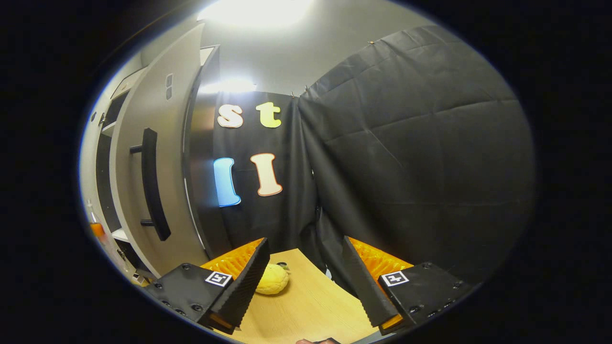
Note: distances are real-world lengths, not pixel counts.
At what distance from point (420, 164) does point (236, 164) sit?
3.107ft

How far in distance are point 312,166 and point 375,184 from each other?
20.34 inches

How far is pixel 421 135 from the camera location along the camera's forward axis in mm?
434

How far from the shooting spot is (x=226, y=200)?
2.365ft

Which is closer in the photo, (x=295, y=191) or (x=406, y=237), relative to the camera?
(x=406, y=237)

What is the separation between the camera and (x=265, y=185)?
3.127 feet

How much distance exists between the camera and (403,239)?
52.7cm

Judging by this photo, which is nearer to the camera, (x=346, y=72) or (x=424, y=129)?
(x=424, y=129)

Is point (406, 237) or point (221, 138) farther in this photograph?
point (221, 138)

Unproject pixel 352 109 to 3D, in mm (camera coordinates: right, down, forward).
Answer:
(241, -392, 709)

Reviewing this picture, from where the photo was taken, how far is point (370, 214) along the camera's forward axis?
0.698 m

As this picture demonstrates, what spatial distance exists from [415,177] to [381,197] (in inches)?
7.84

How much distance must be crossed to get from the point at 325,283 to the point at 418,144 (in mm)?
738

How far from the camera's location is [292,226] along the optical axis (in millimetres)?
992

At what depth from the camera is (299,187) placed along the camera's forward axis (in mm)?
1068

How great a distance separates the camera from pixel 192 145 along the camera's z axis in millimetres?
296

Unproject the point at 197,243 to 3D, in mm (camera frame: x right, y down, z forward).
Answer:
(-262, 187, 265)

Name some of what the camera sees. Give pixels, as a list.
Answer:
- table (306, 306)
